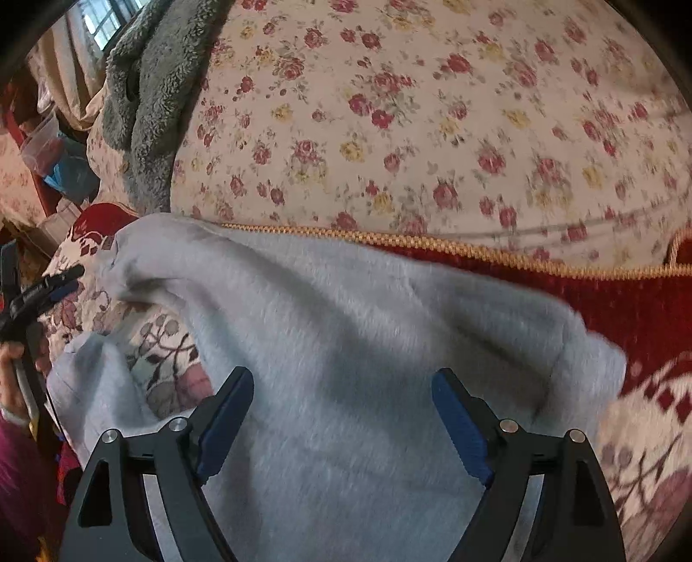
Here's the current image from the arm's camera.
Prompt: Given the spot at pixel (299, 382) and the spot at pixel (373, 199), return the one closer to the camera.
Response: spot at pixel (299, 382)

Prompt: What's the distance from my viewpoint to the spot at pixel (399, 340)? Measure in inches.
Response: 7.6

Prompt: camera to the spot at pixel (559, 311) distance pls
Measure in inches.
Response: 4.5

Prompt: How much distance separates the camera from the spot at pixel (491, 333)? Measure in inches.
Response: 5.3

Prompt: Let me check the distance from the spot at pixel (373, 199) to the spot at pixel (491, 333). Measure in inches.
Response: 7.3

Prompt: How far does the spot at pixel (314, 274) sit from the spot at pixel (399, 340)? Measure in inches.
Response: 3.7

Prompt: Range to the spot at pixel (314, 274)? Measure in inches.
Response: 9.2

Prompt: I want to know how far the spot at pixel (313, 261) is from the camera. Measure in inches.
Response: 9.4

